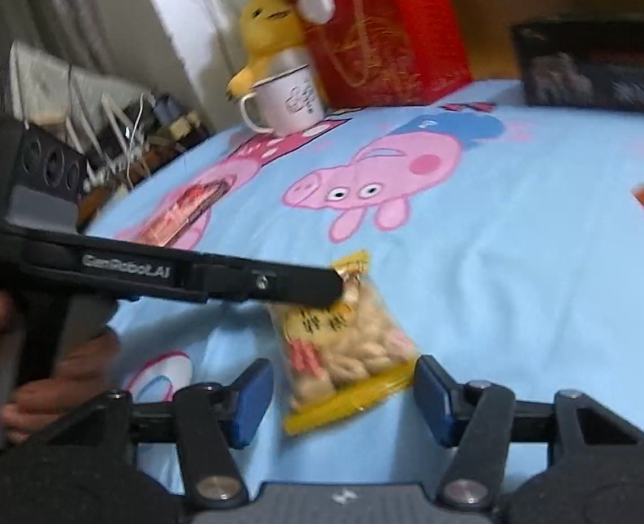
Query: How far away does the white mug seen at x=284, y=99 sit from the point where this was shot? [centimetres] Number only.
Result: 52.2
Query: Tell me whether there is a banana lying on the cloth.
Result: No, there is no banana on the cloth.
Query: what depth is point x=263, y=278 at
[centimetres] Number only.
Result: 17.0
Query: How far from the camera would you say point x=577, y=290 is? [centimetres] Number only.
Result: 18.0
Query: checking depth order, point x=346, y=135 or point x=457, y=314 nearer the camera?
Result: point x=457, y=314
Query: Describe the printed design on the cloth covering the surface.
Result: The light blue cloth is printed with pink cartoon pig characters.
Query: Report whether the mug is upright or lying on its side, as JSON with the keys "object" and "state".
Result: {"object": "mug", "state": "upright"}
